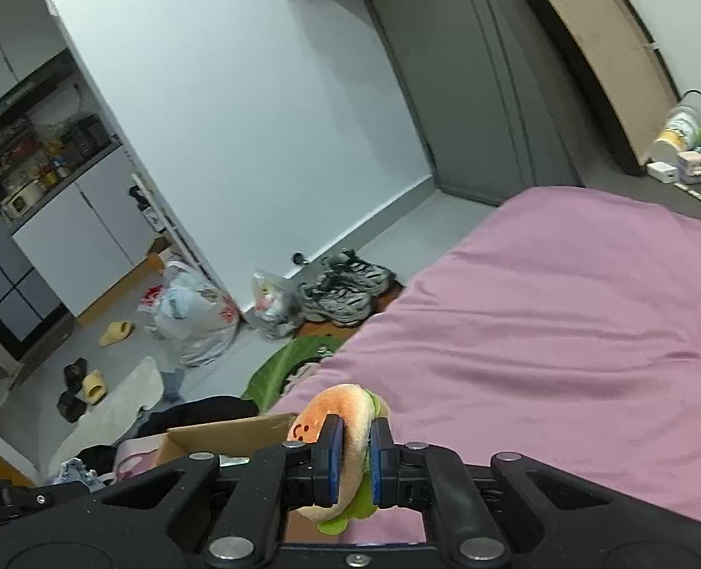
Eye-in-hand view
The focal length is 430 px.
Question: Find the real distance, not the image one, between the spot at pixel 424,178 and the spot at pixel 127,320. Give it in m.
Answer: Close to 1.50 meters.

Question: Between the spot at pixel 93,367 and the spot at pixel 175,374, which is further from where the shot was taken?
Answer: The spot at pixel 93,367 sits farther back.

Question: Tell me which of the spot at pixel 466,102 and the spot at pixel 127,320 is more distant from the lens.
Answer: the spot at pixel 127,320

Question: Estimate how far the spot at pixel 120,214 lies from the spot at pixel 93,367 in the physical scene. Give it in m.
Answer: My estimate is 0.84 meters.

